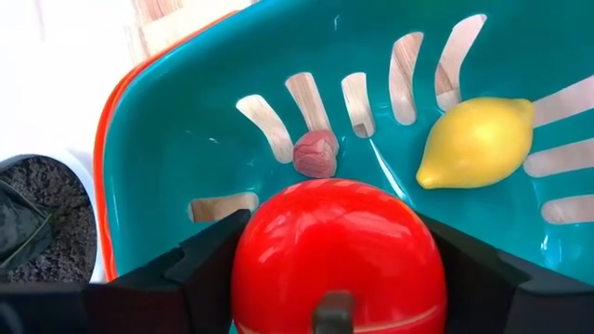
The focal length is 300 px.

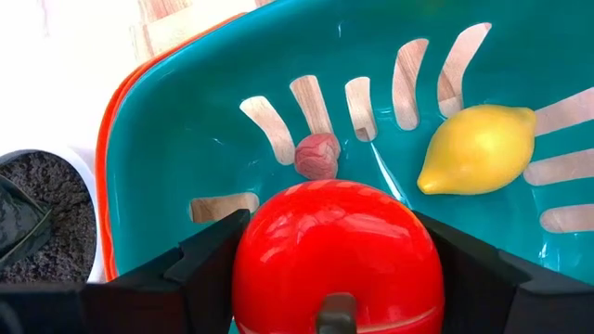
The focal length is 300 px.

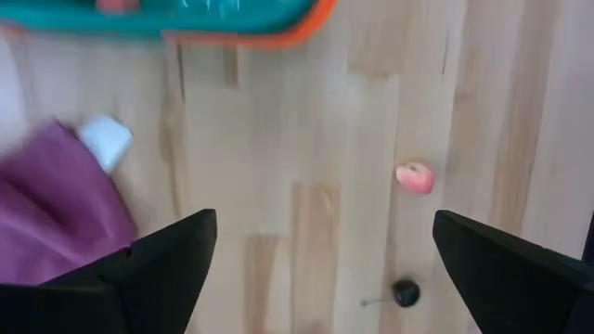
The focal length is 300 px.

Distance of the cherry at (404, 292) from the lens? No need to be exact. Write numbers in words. Two hundred seventy-six millimetres
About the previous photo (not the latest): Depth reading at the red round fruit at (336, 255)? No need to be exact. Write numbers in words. Sixty-six millimetres
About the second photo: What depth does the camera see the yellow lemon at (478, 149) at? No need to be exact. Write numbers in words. One hundred thirty-nine millimetres
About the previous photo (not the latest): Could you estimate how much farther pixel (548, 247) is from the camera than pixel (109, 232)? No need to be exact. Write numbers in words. Forty-two millimetres
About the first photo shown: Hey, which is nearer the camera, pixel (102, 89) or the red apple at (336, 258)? The red apple at (336, 258)
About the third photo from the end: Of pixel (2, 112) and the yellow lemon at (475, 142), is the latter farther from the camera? Nope
